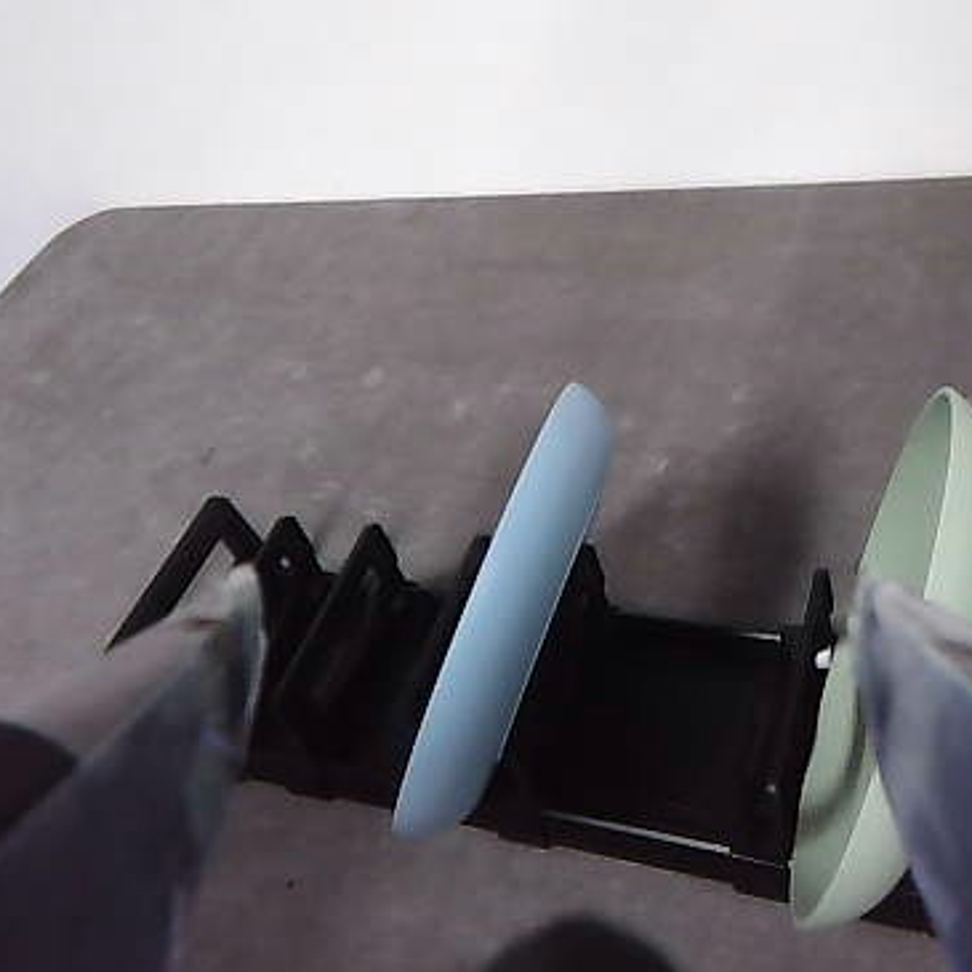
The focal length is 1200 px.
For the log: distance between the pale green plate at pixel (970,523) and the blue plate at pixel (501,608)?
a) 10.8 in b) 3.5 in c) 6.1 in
c

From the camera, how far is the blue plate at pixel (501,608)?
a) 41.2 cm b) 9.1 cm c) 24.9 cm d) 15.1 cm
a

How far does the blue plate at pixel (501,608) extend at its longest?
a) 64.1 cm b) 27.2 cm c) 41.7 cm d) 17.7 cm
d

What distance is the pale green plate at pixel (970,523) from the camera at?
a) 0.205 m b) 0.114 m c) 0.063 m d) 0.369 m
d

